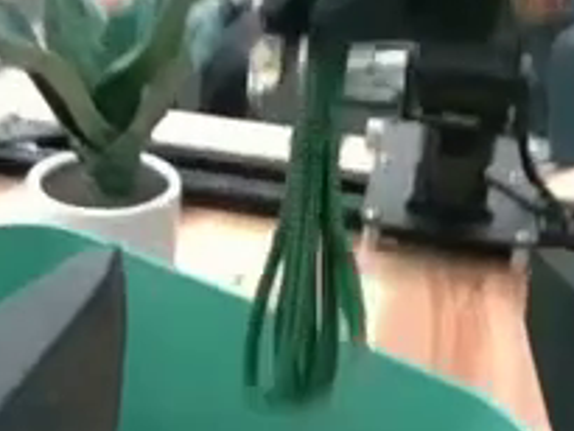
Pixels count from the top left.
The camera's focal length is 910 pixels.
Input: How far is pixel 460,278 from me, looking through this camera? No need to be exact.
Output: 25 in
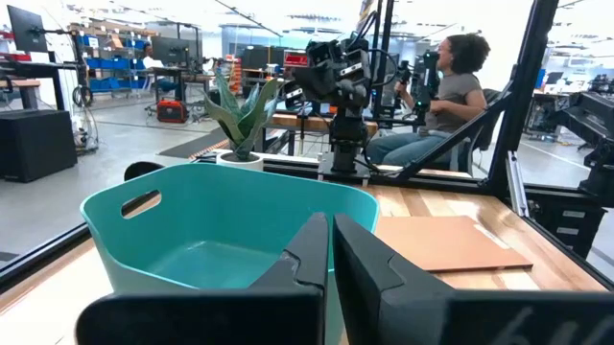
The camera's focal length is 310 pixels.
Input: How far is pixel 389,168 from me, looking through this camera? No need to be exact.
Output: 32 in
